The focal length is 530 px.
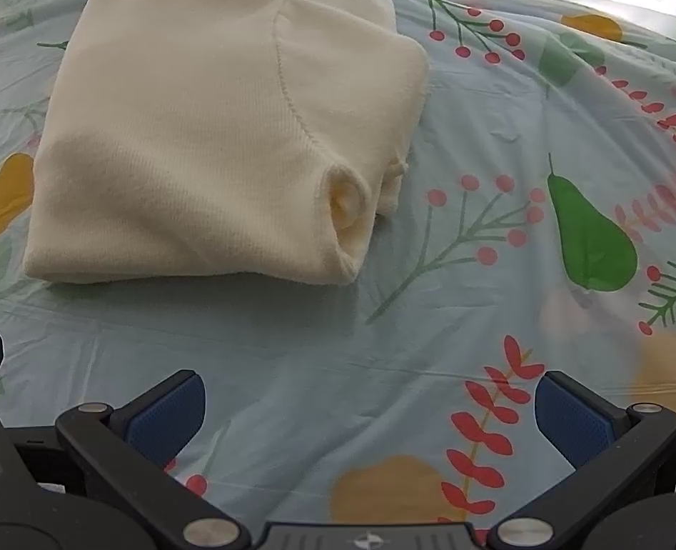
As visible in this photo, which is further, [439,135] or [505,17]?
[505,17]

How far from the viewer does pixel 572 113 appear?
350mm

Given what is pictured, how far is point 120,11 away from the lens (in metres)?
0.337

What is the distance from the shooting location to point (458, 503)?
234mm

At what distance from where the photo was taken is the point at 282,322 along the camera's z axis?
274 mm

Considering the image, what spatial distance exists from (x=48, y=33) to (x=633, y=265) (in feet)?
1.611

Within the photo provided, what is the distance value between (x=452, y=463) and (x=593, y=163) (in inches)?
8.88

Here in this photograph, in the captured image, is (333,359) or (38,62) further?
(38,62)

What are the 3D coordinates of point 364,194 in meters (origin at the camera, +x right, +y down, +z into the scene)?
(0.012, -0.038, 0.249)

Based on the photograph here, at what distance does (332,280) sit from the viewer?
0.792 ft

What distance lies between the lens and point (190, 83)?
286 millimetres

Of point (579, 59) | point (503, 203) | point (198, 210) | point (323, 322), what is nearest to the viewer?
point (198, 210)

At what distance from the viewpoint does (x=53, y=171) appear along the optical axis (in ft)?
0.864

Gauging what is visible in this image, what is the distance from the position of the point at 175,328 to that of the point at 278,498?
10.2cm

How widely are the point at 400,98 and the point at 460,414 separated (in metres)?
0.174

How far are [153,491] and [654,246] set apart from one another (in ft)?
1.097

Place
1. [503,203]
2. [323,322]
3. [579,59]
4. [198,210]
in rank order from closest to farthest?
[198,210], [323,322], [503,203], [579,59]

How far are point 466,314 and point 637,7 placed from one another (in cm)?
40.6

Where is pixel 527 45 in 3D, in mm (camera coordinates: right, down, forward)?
(148, -180, 372)

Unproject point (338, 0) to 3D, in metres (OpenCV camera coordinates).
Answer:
(-0.002, -0.214, 0.378)

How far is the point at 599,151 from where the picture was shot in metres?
0.337

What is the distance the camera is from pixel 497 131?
338 millimetres
